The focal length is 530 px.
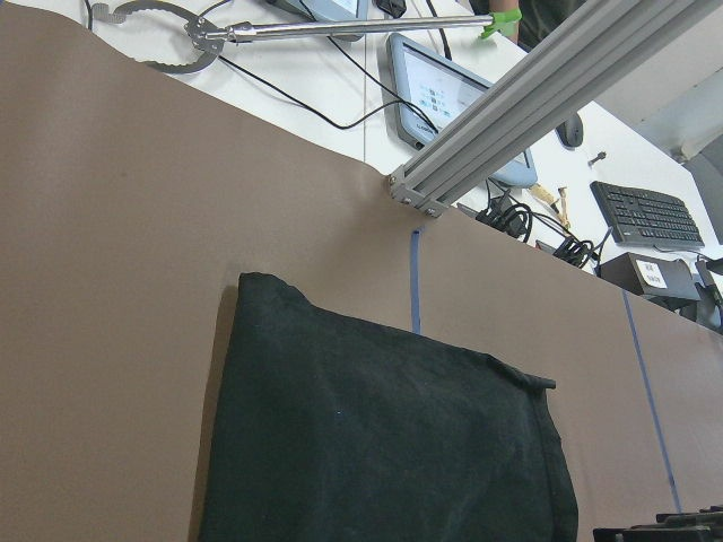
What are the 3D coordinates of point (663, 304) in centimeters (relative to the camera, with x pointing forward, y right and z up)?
(96.1, 55.3, -5.5)

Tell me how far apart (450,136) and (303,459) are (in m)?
0.314

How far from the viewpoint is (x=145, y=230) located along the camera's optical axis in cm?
38.3

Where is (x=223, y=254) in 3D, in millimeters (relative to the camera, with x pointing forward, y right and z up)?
(413, -109, 15)

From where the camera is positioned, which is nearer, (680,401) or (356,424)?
(356,424)

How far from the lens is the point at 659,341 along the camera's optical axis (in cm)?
77.0

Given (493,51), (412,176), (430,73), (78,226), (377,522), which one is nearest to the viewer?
(78,226)

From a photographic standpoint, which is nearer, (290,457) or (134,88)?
(290,457)

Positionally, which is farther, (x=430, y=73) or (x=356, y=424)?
(x=430, y=73)

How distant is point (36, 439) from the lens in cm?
29.3

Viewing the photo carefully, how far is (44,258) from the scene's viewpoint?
335 mm

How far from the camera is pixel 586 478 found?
552 mm

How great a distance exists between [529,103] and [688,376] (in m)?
0.568

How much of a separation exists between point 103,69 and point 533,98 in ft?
1.145

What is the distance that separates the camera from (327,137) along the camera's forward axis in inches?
27.63

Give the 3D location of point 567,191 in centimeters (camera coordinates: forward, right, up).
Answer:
(102.8, 40.2, 16.2)

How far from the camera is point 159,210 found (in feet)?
1.302

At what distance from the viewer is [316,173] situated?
0.508 m

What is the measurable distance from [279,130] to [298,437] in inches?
11.32

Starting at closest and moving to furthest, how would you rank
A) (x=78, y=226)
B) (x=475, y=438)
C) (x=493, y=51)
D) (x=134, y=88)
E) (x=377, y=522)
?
(x=78, y=226) → (x=377, y=522) → (x=134, y=88) → (x=475, y=438) → (x=493, y=51)

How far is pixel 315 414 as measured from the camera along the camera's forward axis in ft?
1.246

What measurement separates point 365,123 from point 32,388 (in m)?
0.575

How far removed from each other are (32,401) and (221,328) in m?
0.128
